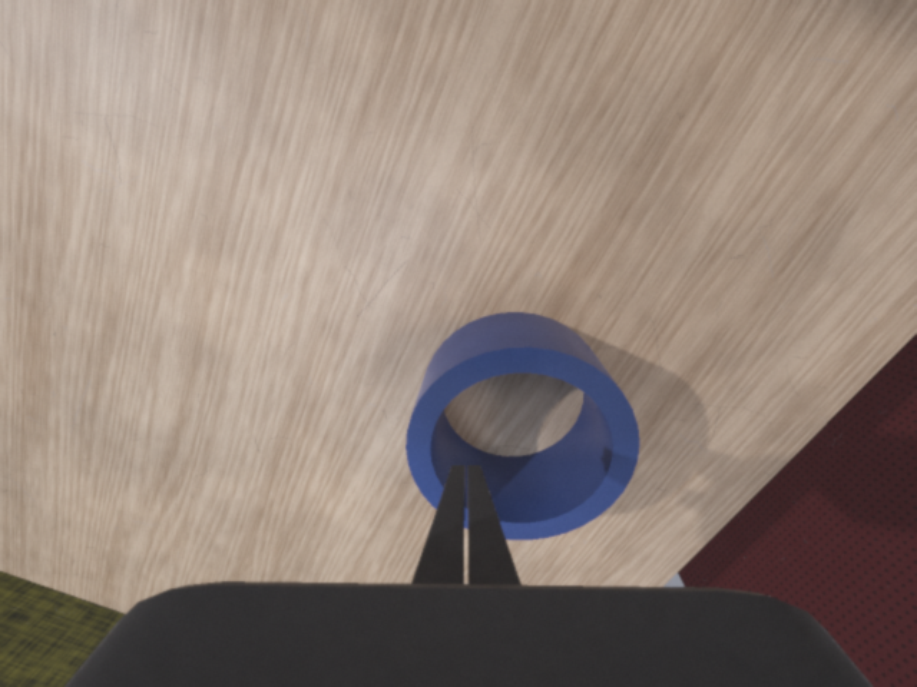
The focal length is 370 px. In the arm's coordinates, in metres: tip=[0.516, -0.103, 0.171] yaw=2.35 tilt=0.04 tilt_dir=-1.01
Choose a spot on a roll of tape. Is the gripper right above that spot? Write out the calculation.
Roll of tape: pixel (549, 474)
Going straight down, the gripper lands at: (473, 354)
Offset right in the image ≈ 0.040 m
Offset up in the image ≈ -0.058 m
Image right, in the arm's axes = (cos(yaw), sin(yaw)) = (cos(2.35), sin(2.35)) = (-0.703, 0.711)
Image up, in the arm's axes = (-sin(yaw), cos(yaw)) = (-0.711, -0.703)
Move = offset right * image right + offset up * image up = 0.040 * (-0.703, 0.711) + (-0.058) * (-0.711, -0.703) = (0.013, 0.069) m
Goal = tip + move = (0.516, -0.103) + (0.013, 0.069) = (0.529, -0.034) m
Length of the move = sqrt(0.013^2 + 0.069^2) = 0.070 m
Lined up (within 0.02 m)? 0.070 >= 0.02, so no
